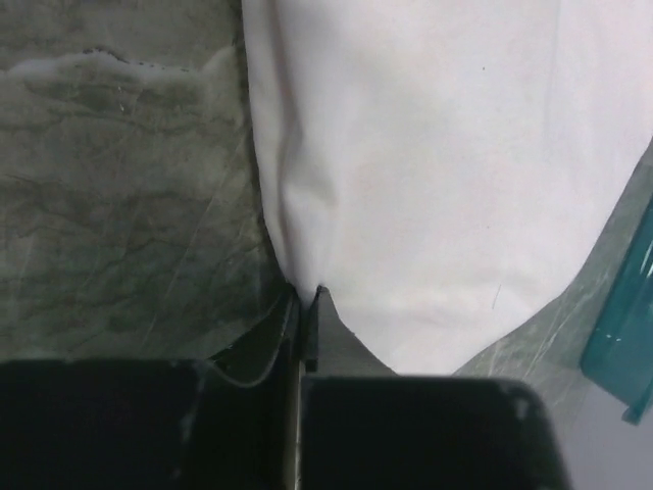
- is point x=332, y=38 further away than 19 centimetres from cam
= no
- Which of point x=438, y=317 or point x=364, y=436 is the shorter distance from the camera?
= point x=364, y=436
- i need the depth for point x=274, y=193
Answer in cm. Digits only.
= 12.7
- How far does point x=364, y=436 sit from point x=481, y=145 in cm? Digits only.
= 16.0
